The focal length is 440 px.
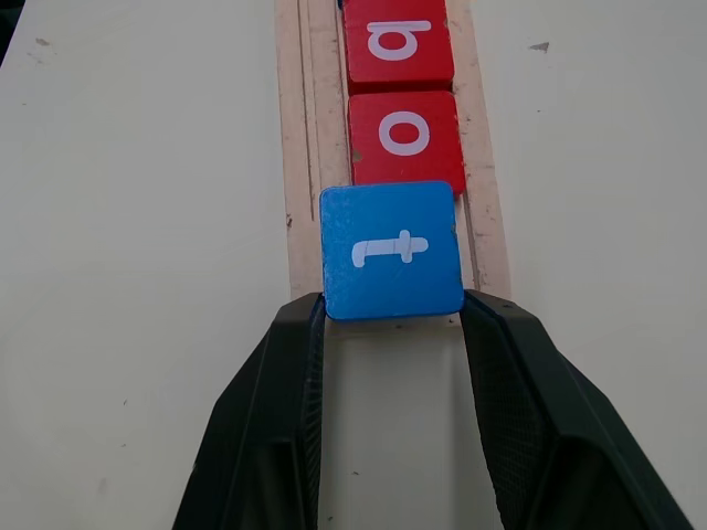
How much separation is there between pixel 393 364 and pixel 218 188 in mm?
75

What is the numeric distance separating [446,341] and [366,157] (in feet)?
0.175

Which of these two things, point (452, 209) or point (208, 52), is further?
point (208, 52)

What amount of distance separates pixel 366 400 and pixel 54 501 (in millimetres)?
90

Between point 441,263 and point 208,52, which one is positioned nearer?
point 441,263

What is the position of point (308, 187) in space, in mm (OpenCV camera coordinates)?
(-11, -23, 126)

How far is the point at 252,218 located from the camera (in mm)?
131

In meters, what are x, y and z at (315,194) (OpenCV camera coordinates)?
(-0.009, -0.020, 0.126)

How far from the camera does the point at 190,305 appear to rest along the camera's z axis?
0.423 feet

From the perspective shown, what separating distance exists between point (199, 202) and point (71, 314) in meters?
0.051

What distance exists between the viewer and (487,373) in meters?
0.080

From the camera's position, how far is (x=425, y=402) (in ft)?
0.376

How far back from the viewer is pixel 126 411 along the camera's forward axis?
124mm

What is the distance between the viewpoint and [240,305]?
127 mm

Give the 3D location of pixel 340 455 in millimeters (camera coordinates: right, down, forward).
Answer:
(-1, 49, 112)

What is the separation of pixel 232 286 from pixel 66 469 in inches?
2.66

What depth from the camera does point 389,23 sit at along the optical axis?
12.1 centimetres

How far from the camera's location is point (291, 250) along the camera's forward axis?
4.91 inches

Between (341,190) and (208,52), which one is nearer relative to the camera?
(341,190)

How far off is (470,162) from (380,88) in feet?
0.114

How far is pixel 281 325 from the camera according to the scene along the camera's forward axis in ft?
0.262
